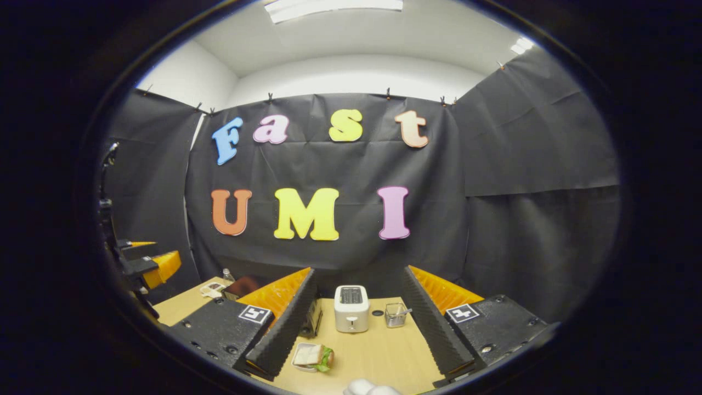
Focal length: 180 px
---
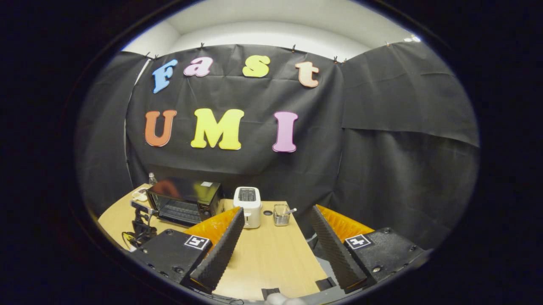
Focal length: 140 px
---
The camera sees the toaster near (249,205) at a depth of 53.5 cm.
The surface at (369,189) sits 64.0 cm from the camera.
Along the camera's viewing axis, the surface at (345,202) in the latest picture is 83.1 cm out.
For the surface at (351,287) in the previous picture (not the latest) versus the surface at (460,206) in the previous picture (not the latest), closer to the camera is the surface at (351,287) in the previous picture (not the latest).
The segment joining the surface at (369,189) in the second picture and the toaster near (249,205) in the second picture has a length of 68.0 cm.
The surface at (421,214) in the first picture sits 90.3 cm from the camera.
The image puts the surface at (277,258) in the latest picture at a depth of 36.5 cm.
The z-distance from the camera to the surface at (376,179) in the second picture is 60.4 cm.
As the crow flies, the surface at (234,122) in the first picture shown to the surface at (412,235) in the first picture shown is 140.8 cm.
